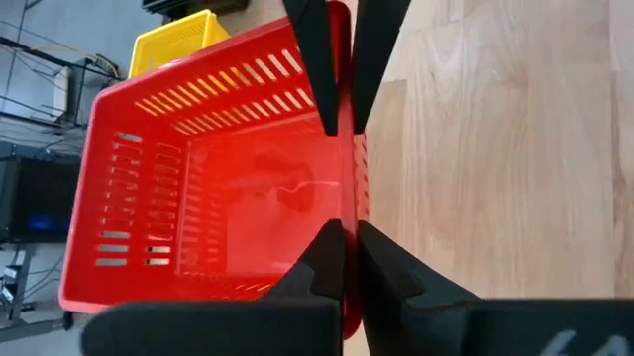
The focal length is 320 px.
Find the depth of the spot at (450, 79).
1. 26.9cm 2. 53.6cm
1

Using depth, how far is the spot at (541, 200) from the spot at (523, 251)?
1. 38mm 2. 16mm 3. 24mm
1

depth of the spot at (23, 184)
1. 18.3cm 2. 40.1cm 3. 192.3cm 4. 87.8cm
3

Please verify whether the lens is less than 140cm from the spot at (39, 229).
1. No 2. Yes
1

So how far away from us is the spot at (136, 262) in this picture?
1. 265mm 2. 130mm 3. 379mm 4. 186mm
4

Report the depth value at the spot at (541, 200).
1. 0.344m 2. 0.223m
2

